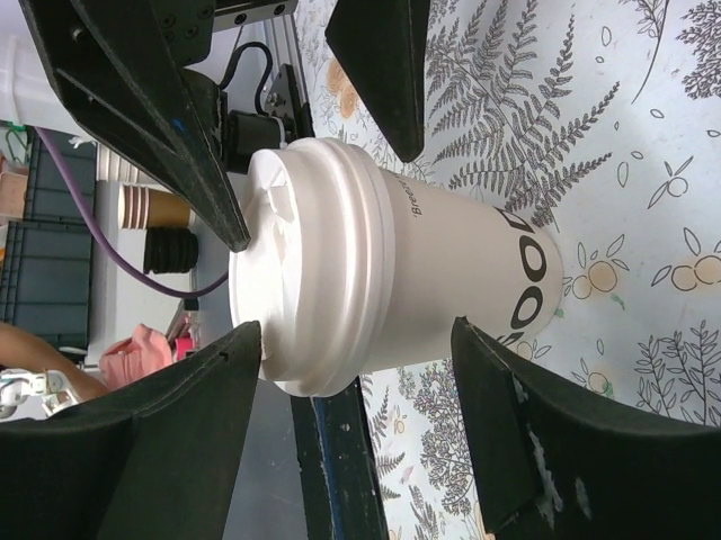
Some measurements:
Measure the cup at pixel (364, 261) for me, longest side. Answer in cm. Number only.
11.8
How wide is the cup at pixel (364, 261), for grasping purposes, in cm? Number only.
7.8
Estimate the real-world distance between the white lid at pixel (311, 276) and the cup at pixel (364, 261). Answer in cm. Number only.
1.5
What's the range from the camera to the white lid at pixel (311, 276), in cm? Number only.
12.1
Depth reading at the cup at pixel (364, 261), in cm? Number only.
12.4
